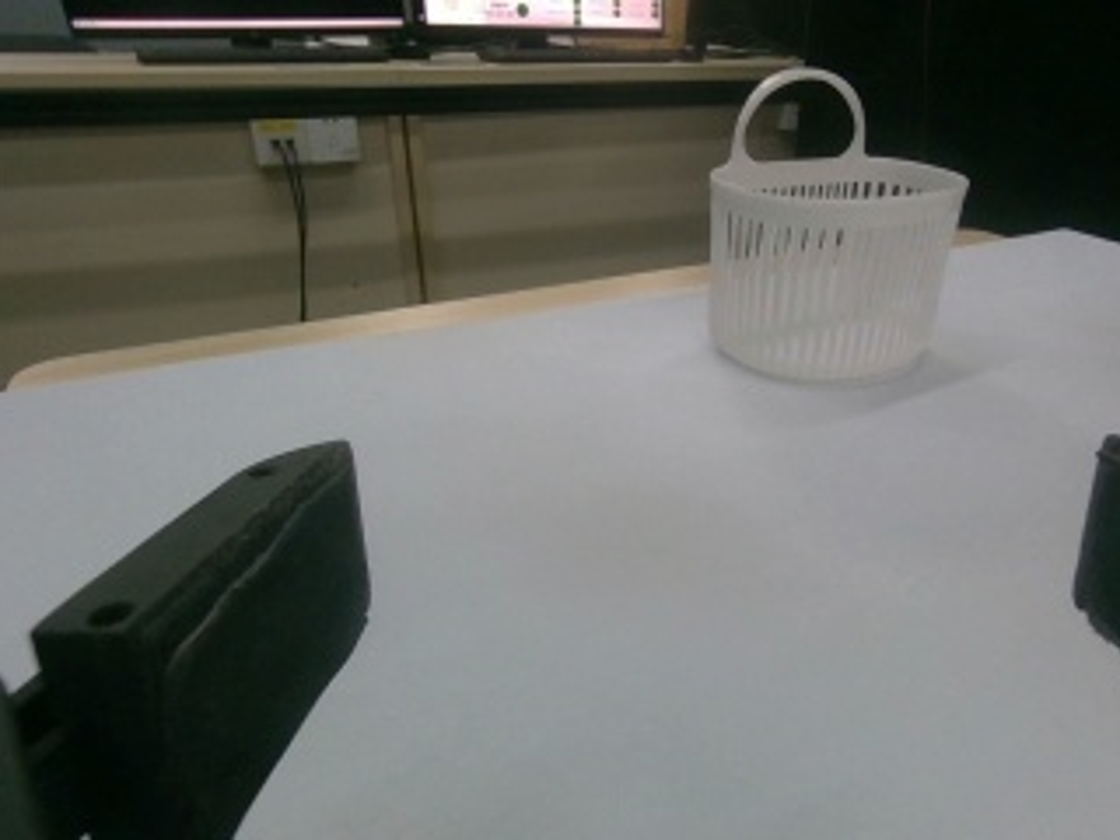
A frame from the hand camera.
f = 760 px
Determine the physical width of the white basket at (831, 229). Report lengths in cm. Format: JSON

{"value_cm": 11.8}

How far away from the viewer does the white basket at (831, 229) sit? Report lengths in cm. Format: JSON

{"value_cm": 34.2}

